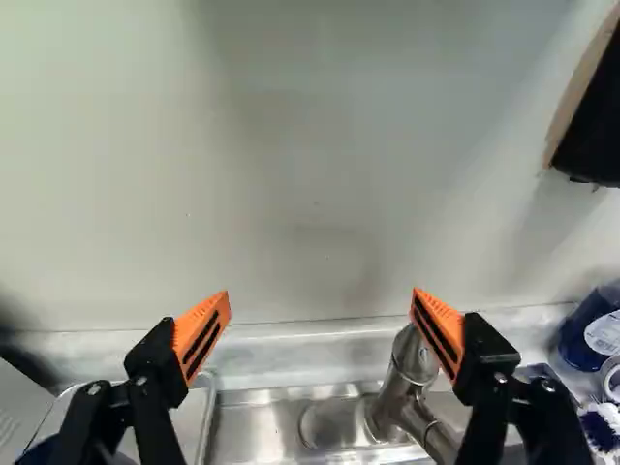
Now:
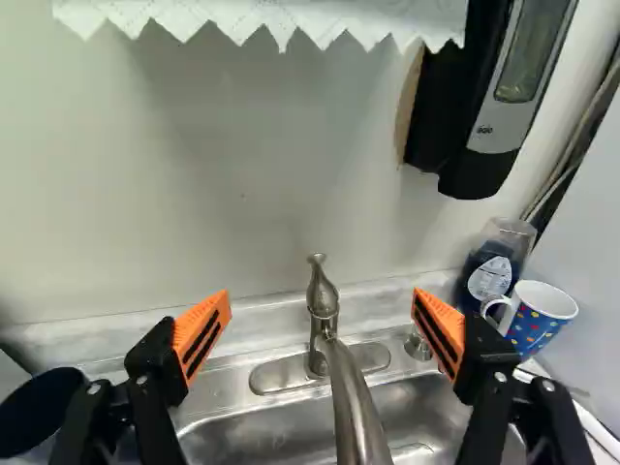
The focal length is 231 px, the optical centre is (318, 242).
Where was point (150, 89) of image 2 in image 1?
[206, 37]
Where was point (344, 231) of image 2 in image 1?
[438, 253]
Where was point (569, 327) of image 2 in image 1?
out of view
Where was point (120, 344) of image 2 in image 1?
hidden
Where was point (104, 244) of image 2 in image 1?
[135, 253]
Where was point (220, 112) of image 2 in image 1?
[305, 78]
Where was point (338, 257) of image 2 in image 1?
[420, 283]
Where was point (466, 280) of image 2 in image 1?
[584, 325]
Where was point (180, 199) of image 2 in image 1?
[234, 202]
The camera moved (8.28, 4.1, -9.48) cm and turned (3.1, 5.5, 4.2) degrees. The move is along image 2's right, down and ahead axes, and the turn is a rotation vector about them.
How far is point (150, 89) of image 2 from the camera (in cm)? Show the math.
In image 1: (206, 37)
Lens distortion: small
Corrected for the turn = (206, 37) rotated by (-3.1, -5.5, -4.2) degrees = (168, 57)
Disparity in y = 57 - 89 = -32 px
Pixels from centre = 57 - 242 = -185 px
Depth = (focal length × move down - pixels from centre × move ahead) / disparity = (231 × 4.1 - (-185) × (-9.48)) / (-32) = (947.1 - 1753.8) / (-32) = -806.7 / (-32) = 25.2 cm
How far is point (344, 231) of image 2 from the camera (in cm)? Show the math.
In image 1: (438, 253)
Lens distortion: small
Corrected for the turn = (438, 253) rotated by (-3.1, -5.5, -4.2) degrees = (412, 257)
Disparity in x = 412 - 344 = 68 px
Pixels from centre = 412 - 318 = 94 px
Depth = (focal length × move right - pixels from centre × move ahead) / disparity = (231 × 8.28 - 94 × (-9.48)) / 68 = (1912.68 - (-891.12)) / 68 = 2803.8 / 68 = 41.2 cm
